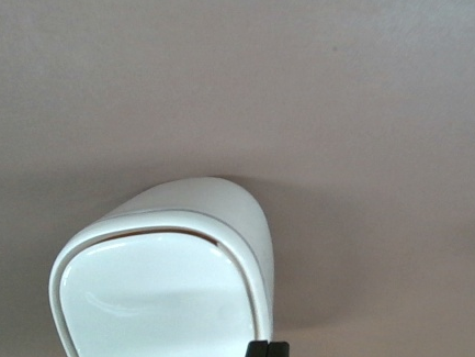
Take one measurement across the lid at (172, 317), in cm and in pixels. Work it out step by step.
Actual size ≈ 11.4 cm
Edge pixels: (67, 333), (251, 305)
Size in the image = √((251 − 67)² + (333 − 305)²) = 186 px
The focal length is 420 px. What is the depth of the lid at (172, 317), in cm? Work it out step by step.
Depth = focal length × actual size / size in the image = 420 × 11.4 / 186 = 25.7 cm
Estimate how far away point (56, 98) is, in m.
0.346
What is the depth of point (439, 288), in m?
0.397
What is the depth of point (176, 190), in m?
0.307
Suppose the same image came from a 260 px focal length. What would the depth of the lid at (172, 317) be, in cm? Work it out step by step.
Depth = focal length × actual size / size in the image = 260 × 11.4 / 186 = 15.9 cm
